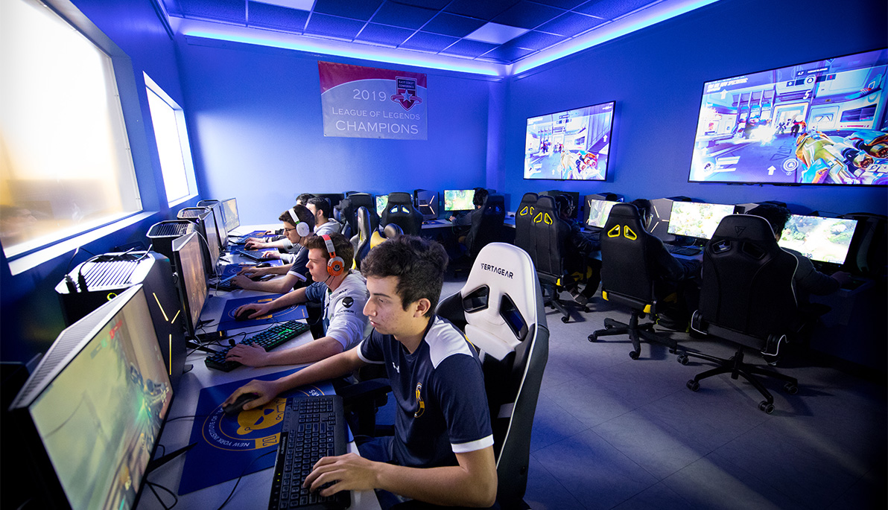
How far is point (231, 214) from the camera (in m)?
4.027
